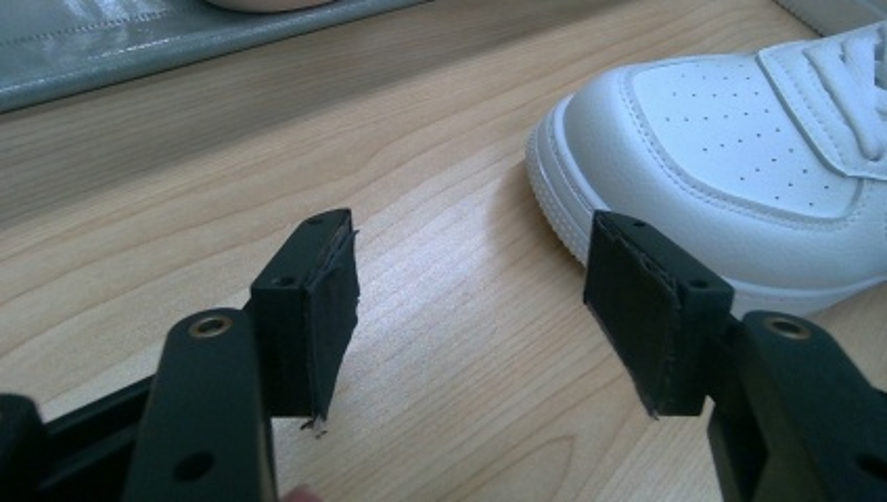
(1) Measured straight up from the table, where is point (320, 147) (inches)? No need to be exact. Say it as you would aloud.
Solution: Zero inches.
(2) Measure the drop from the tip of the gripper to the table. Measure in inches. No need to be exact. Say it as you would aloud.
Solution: Two inches.
